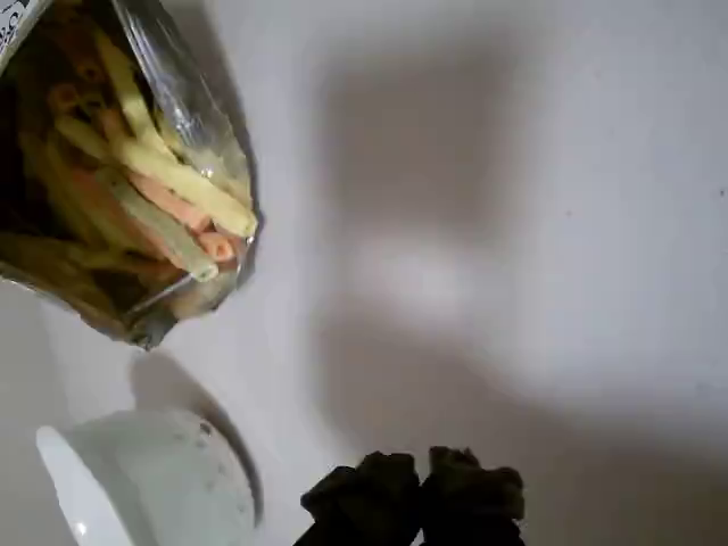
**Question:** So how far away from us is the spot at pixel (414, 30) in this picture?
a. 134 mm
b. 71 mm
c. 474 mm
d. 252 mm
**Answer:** a

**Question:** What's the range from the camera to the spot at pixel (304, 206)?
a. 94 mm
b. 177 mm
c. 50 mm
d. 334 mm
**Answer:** b

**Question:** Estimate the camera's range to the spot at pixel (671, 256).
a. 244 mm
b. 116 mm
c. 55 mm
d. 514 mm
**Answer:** b

